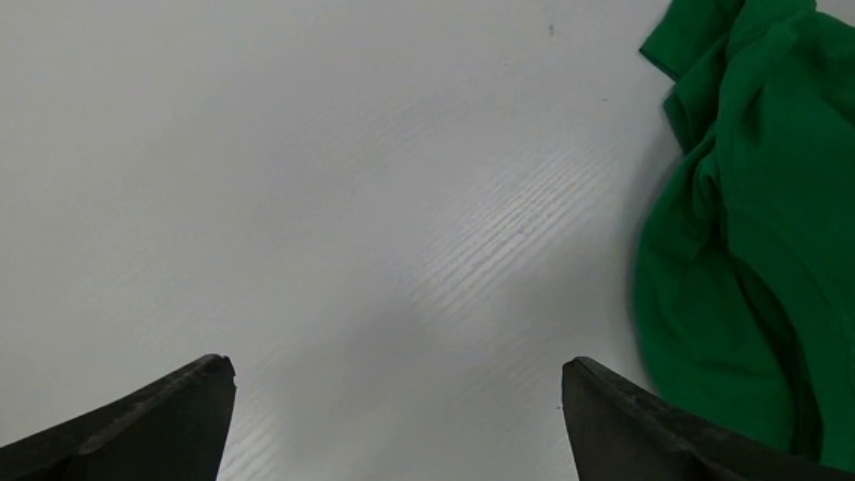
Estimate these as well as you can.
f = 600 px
### Relative to my fingertips, how far to the side is the green cloth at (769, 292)?
right 0.178 m

### The green cloth: how far in front of the fingers, along the direction the hand points?
0.104 m

